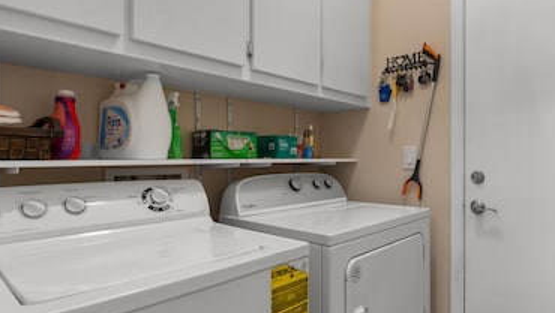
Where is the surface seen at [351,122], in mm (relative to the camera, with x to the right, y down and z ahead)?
(494, -222, 2391)

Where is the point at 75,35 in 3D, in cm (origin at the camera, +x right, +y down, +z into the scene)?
(-57, -36, 125)

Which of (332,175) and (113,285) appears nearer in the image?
(113,285)

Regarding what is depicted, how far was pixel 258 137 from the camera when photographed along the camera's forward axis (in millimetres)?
2106

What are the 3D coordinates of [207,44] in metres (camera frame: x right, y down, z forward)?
(-0.25, -0.42, 1.50)

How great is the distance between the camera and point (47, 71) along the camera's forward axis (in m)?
1.60

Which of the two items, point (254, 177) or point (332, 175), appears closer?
point (254, 177)

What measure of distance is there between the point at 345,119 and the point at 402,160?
0.50 metres

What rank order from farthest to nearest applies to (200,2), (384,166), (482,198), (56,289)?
1. (384,166)
2. (482,198)
3. (200,2)
4. (56,289)

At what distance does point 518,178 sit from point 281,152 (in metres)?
1.20

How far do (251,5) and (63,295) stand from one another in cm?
124

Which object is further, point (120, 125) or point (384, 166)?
point (384, 166)

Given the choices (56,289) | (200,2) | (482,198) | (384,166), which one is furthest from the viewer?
(384,166)

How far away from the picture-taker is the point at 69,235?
4.43 feet

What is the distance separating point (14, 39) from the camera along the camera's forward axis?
125 cm

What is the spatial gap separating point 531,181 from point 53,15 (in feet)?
6.36

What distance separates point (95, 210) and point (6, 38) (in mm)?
574

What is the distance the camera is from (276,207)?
6.33ft

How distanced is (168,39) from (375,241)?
1094mm

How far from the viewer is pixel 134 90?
160 cm

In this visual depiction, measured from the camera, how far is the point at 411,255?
1728 millimetres

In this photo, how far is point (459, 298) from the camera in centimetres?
187

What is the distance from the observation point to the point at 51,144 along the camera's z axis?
4.66 feet
